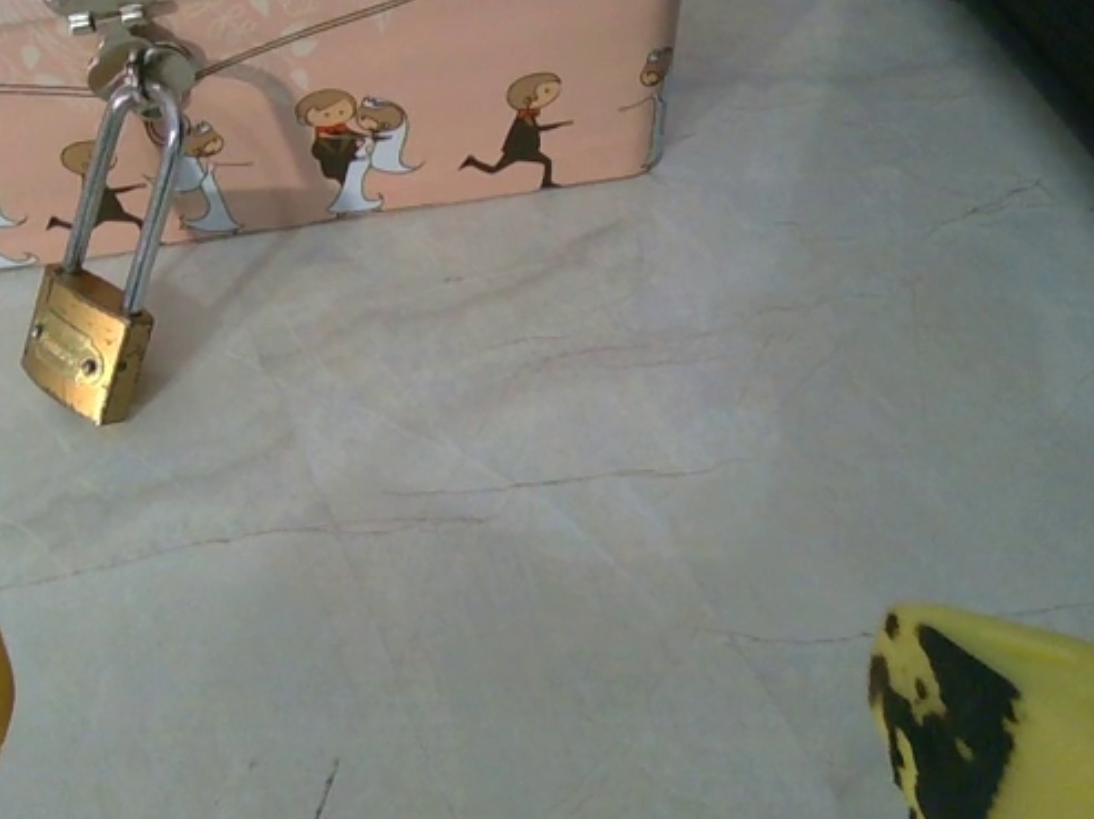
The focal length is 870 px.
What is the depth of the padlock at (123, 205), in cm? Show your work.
Actual size ≈ 7.2 cm
Opposite edges: (70, 405), (156, 82)
Apparent size = sqrt((156 - 70)^2 + (405 - 82)^2) = 334 px
Depth = focal length * actual size / apparent size = 870 * 7.2 / 334 = 18.8 cm
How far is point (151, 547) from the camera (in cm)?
17.7
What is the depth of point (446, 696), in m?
0.153
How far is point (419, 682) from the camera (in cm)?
15.5
